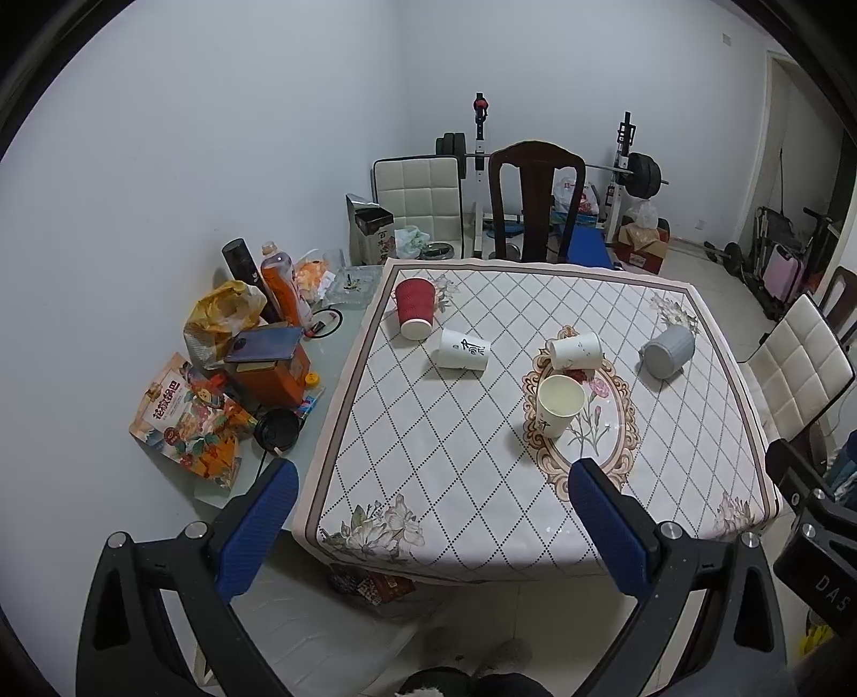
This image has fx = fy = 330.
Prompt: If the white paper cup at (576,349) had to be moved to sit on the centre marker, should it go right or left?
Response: Left.

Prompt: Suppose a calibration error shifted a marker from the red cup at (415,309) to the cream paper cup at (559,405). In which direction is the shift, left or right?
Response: Right.

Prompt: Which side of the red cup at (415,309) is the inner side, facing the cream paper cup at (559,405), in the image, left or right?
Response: Right.

